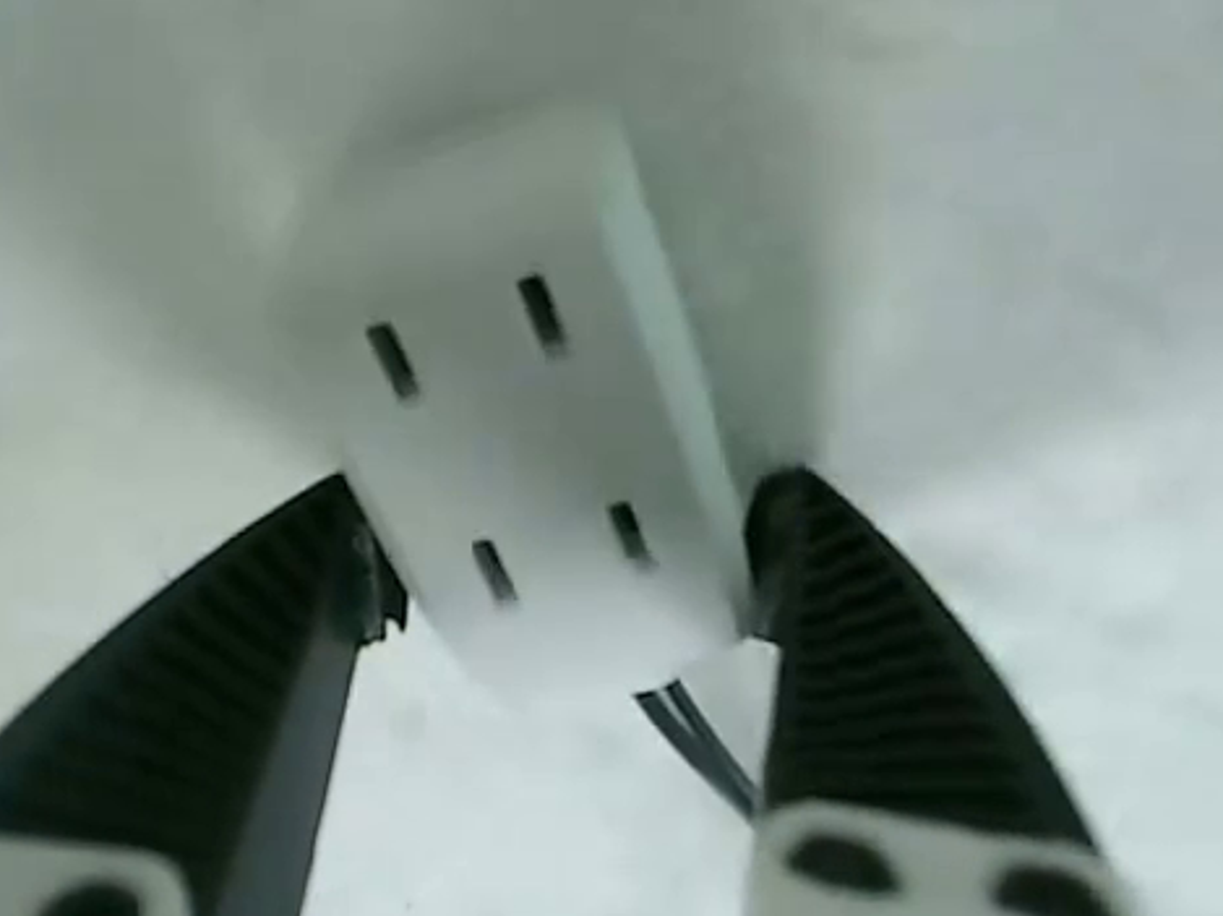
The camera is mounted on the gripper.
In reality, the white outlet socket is 3.4cm wide.
